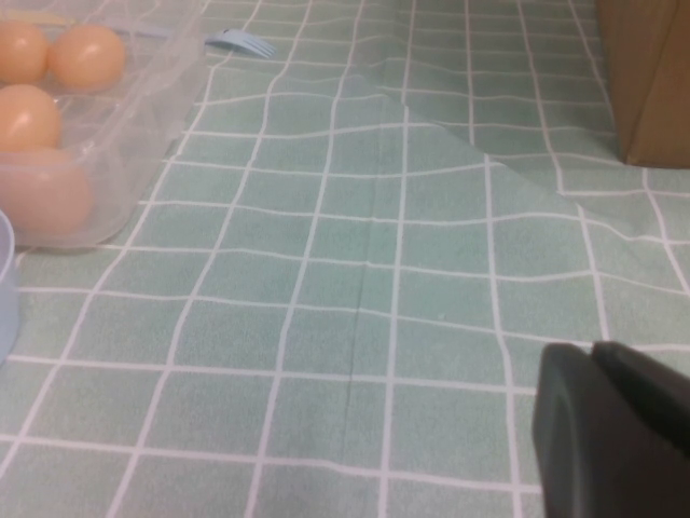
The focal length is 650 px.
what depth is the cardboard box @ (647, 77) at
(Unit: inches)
Roughly 14.2 in.
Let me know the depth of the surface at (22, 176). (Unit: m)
The surface at (22, 176) sits about 0.298 m away.
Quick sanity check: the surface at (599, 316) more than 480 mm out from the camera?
nope
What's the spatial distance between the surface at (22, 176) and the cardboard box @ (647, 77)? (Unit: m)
About 0.326 m apart.
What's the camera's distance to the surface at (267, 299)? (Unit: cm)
It's roughly 31.0 cm from the lens.
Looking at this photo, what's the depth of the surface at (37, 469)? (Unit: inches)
About 9.7 in from the camera.
